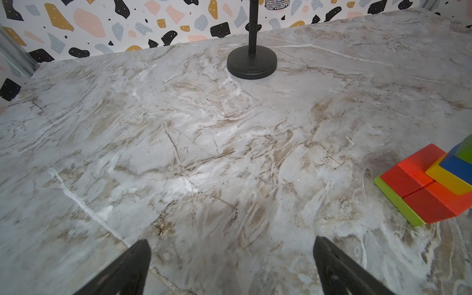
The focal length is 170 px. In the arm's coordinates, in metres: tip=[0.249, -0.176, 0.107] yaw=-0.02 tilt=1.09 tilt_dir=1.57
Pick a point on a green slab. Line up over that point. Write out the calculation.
Green slab: at (415, 220)
Going straight down, the gripper lands at: (233, 267)
Error right in the image: about 0.203 m
Error up in the image: about 0.039 m
Image right, in the arm's axes = (cos(yaw), sin(yaw)) = (cos(-0.02), sin(-0.02)) = (1.000, -0.020)
Image up, in the arm's axes = (-sin(yaw), cos(yaw)) = (0.020, 1.000)
Move = error right * image right + error up * image up = 0.203 * (1.000, -0.020) + 0.039 * (0.020, 1.000) = (0.204, 0.035) m
New position = tip + move = (0.249, -0.176) + (0.204, 0.035) = (0.453, -0.141) m
Length of the move = sqrt(0.204^2 + 0.035^2) = 0.207 m
Already lined up (within 0.02 m)? 0.207 >= 0.02, so no
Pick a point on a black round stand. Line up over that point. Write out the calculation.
Black round stand: at (251, 59)
Going straight down, the gripper lands at: (233, 267)
Error right in the image: about 0.042 m
Error up in the image: about 0.359 m
Image right, in the arm's axes = (cos(yaw), sin(yaw)) = (cos(-0.02), sin(-0.02)) = (1.000, -0.020)
Image up, in the arm's axes = (-sin(yaw), cos(yaw)) = (0.020, 1.000)
Move = error right * image right + error up * image up = 0.042 * (1.000, -0.020) + 0.359 * (0.020, 1.000) = (0.049, 0.358) m
New position = tip + move = (0.249, -0.176) + (0.049, 0.358) = (0.298, 0.182) m
Length of the move = sqrt(0.049^2 + 0.358^2) = 0.361 m
Already lined up (within 0.02 m)? 0.361 >= 0.02, so no
